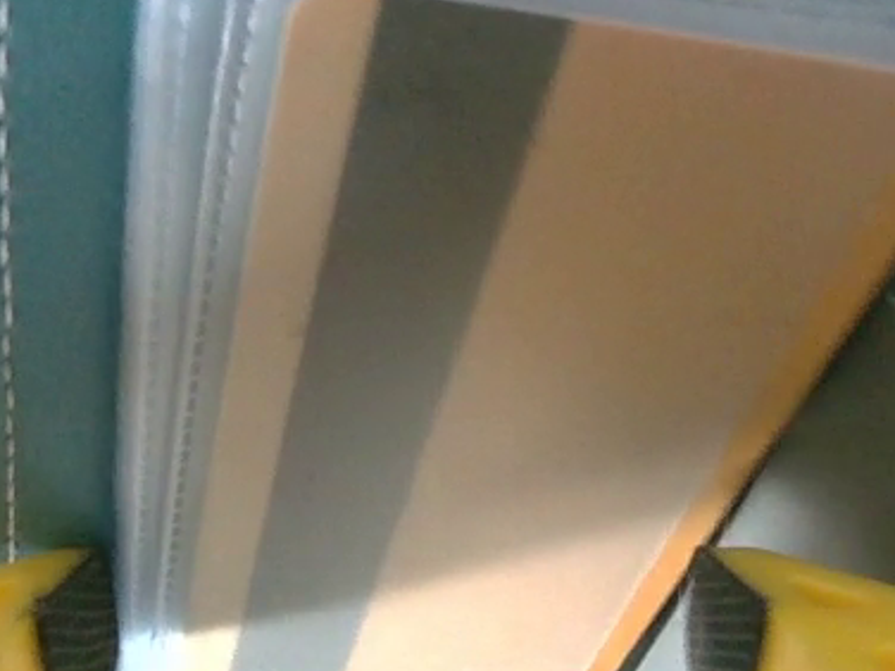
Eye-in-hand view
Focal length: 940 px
### In normalised coordinates running from -1 at the right edge to +1 at the left edge, is the card holder at (41, 136)'s horizontal coordinate negative or positive?
positive

### Would the left arm have the shorter reach to the orange-brown credit card at (589, 350), if arms stood at the photo's left and right edges?
no

